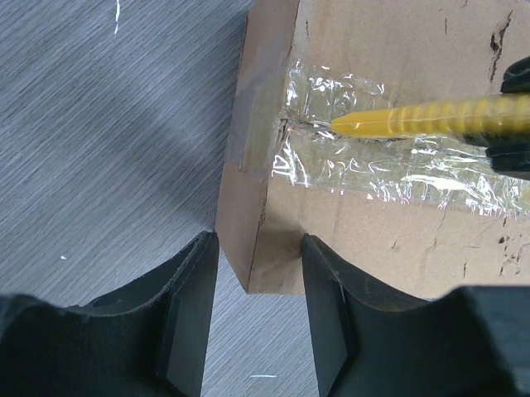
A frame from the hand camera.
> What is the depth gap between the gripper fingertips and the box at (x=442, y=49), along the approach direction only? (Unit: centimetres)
7.1 cm
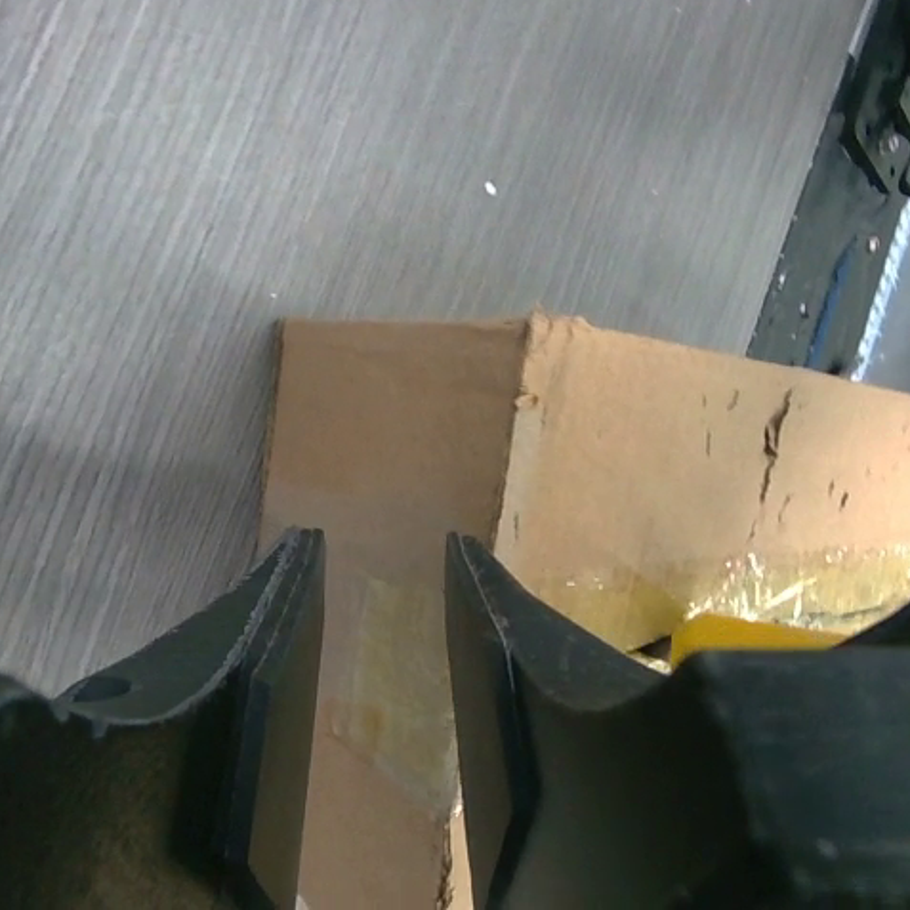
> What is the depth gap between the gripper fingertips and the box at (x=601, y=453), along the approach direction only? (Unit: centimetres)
2.8 cm
